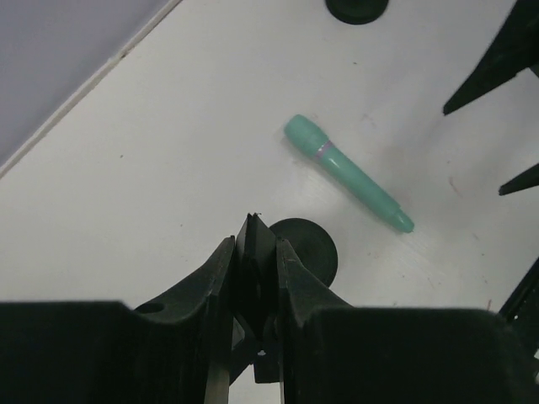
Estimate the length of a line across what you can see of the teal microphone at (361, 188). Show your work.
Real size ≈ 23.4 cm
Edges: (290, 120), (407, 232)
Size in the image = √((407 - 290)² + (232 - 120)²) = 162 px
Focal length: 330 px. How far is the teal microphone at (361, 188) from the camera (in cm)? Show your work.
Distance = focal length · real size / size in the image = 330 · 23.4 / 162 = 47.7 cm
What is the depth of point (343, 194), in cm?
49.9
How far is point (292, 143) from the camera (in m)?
0.495
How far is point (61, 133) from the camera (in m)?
0.533
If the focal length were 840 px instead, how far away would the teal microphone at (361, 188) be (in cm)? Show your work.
Distance = focal length · real size / size in the image = 840 · 23.4 / 162 = 121.3 cm
